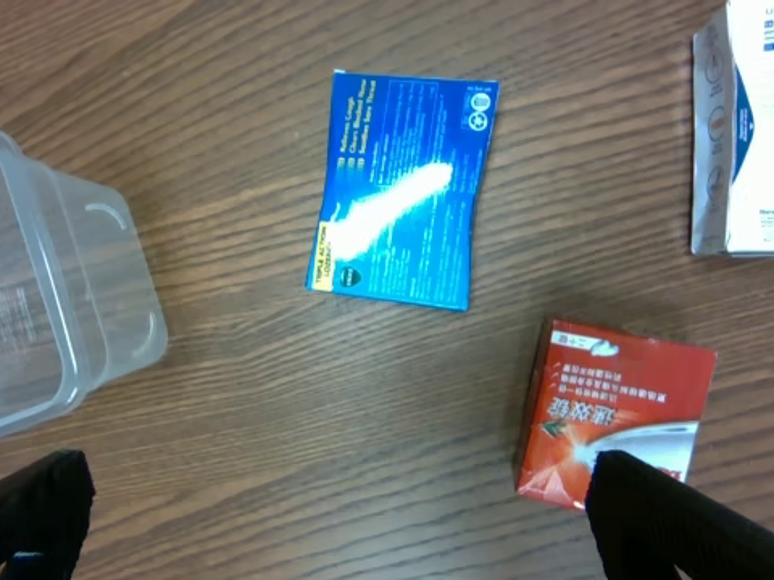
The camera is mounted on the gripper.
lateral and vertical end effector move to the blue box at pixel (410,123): right 3.7 centimeters / up 3.8 centimeters
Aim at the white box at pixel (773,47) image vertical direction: up
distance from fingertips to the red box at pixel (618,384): 19.3 centimeters
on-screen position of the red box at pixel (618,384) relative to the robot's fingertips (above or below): above
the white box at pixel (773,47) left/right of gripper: right
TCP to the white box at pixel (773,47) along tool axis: 17.0 centimeters
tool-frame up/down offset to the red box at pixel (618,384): down 6.7 centimeters
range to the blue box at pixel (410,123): 25.5 centimeters
